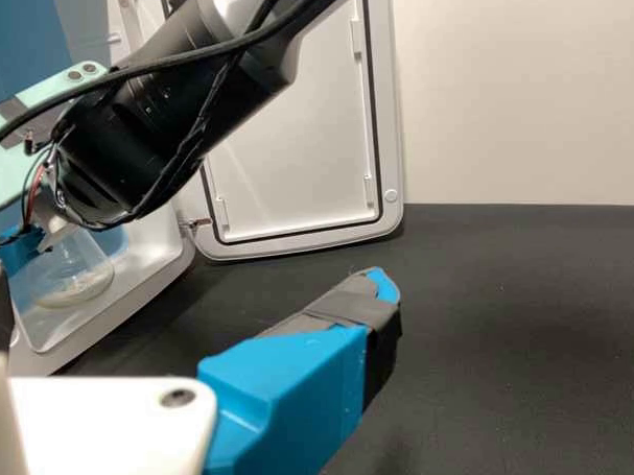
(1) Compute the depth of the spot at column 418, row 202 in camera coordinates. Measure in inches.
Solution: Maybe 28.4 inches.
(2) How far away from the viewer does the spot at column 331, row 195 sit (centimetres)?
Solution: 58.7 centimetres or so.
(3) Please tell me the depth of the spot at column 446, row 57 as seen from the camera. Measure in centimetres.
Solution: Roughly 62.4 centimetres.
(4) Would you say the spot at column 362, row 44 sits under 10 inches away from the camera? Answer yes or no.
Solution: no
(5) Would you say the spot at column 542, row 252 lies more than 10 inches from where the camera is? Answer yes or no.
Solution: yes
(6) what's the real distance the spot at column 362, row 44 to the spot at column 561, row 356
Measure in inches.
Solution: Roughly 14.5 inches in a straight line.
